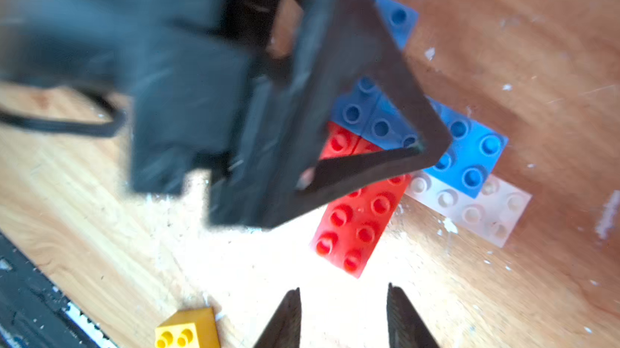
finger alignment to the yellow brick at 186,336 (cm): 11.1 to the left; 9.1 down
fingertip advance needed to reach the yellow brick at 186,336 (cm): 4.1
distance, fingertips to the white lego brick at 489,214 (cm): 11.9
